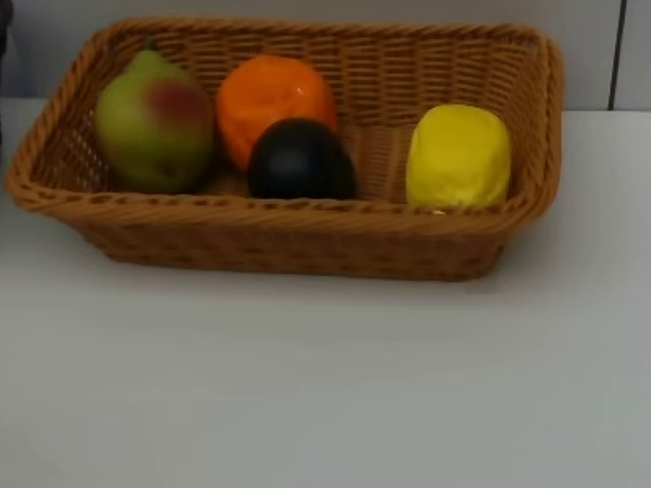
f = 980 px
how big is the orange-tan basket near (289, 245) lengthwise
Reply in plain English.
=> It measures roughly 29.1 cm.
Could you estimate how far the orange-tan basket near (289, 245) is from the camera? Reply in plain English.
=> About 52.4 cm.
